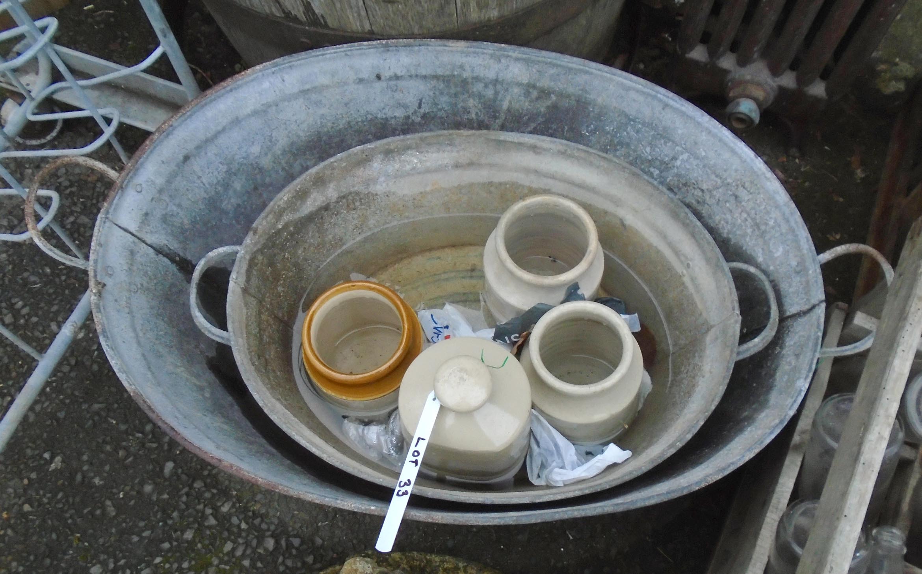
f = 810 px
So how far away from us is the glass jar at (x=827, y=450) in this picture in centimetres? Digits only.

94.1

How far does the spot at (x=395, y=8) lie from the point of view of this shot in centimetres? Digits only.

98.1

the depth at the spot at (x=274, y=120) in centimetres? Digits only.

96.0

